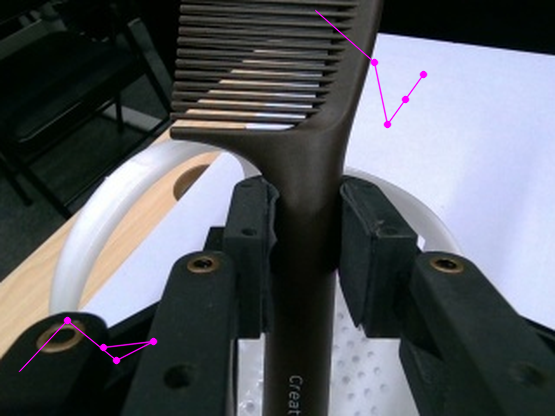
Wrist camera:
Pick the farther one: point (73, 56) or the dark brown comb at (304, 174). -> Point (73, 56), I'd say.
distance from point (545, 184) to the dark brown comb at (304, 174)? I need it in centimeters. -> It's about 23.0 centimetres.
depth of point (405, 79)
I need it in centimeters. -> Estimated at 34.5 centimetres.
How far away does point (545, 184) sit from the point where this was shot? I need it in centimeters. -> Roughly 24.9 centimetres from the viewpoint.
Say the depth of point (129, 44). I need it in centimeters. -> Roughly 104.1 centimetres.
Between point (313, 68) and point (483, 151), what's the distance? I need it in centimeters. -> About 22.8 centimetres, straight-line.
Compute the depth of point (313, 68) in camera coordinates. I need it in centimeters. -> Roughly 9.8 centimetres from the viewpoint.
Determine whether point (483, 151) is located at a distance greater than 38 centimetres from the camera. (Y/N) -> N
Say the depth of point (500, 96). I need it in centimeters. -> That's 31.1 centimetres.
